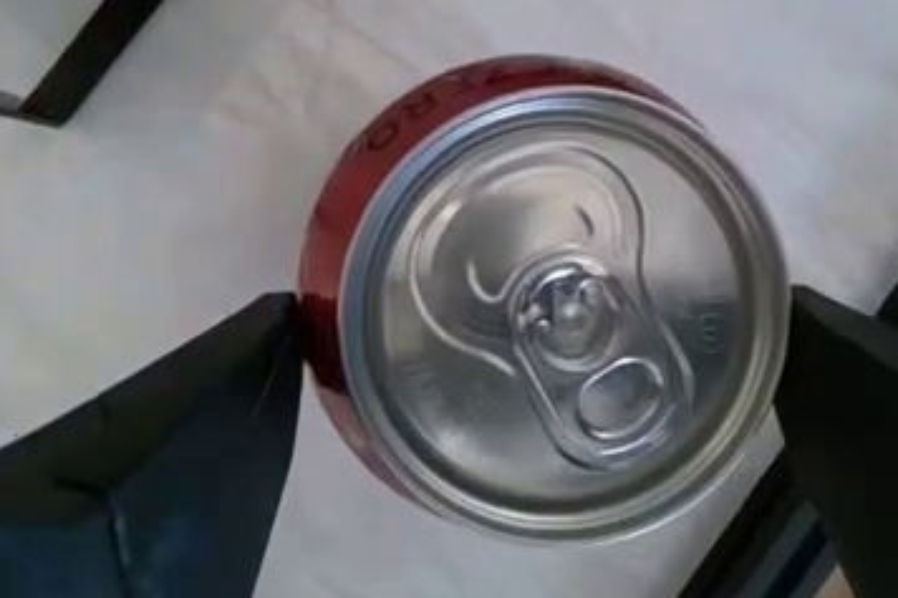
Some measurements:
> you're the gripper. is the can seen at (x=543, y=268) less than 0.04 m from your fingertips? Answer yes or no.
yes
